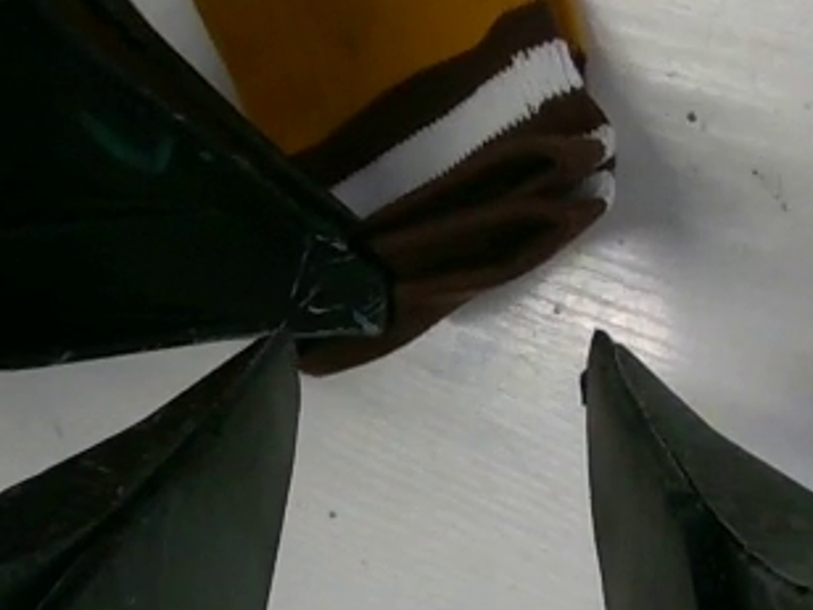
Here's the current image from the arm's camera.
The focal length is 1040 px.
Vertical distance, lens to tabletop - 20.1 centimetres
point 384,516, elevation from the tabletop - 0.0 centimetres
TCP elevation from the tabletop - 7.3 centimetres
